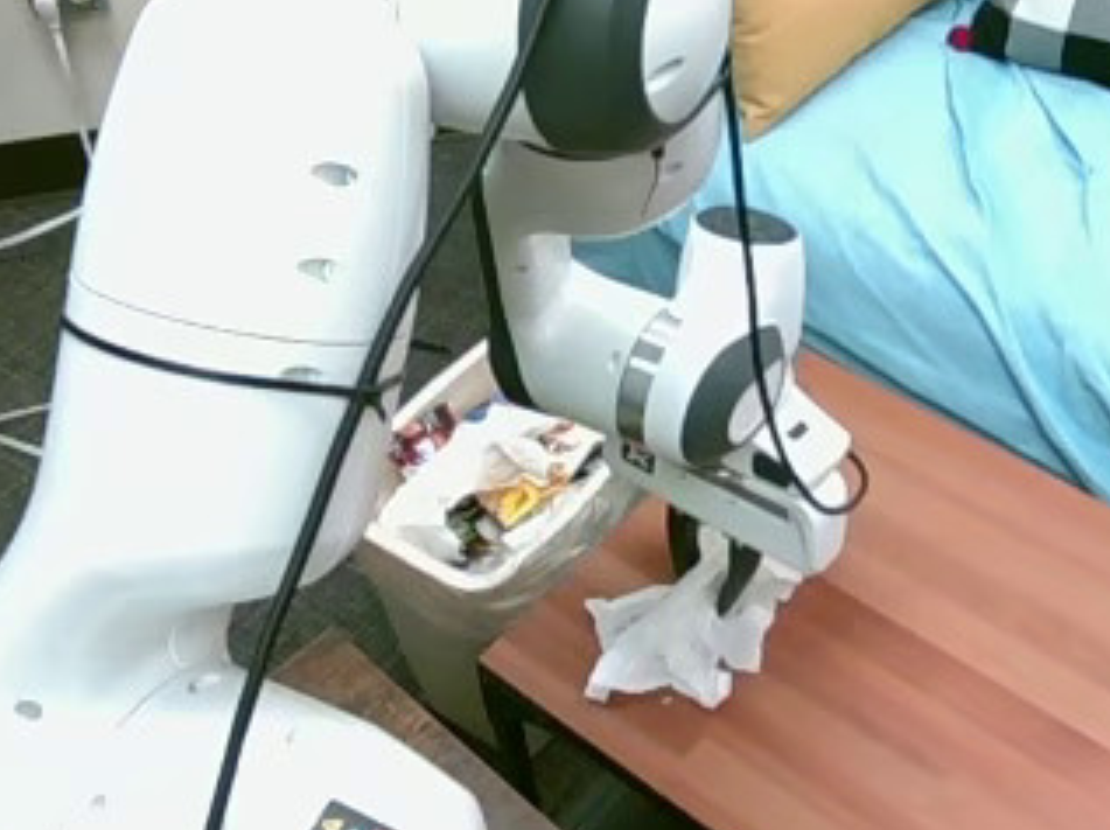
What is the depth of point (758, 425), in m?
0.863
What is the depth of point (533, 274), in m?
0.791
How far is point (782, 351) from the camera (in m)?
0.862
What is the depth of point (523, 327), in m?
0.841
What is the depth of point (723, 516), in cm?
102.4
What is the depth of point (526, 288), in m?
0.802
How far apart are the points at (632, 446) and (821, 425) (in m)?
0.162
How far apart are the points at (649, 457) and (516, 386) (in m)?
0.196
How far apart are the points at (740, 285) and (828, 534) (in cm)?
21.3
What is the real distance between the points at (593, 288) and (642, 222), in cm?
19.9
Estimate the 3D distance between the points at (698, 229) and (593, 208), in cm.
21.8
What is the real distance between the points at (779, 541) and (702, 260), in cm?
23.4
